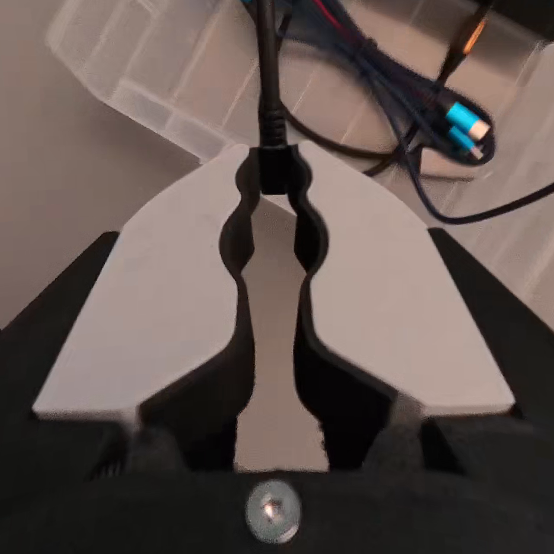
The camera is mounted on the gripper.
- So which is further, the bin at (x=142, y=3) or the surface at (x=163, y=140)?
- The surface at (x=163, y=140).
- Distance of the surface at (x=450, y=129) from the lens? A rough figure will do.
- 24 centimetres.
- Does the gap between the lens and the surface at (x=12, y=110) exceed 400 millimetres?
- No.
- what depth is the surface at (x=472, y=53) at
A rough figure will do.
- 25 centimetres.
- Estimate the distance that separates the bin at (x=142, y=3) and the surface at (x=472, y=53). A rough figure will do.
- 18 centimetres.
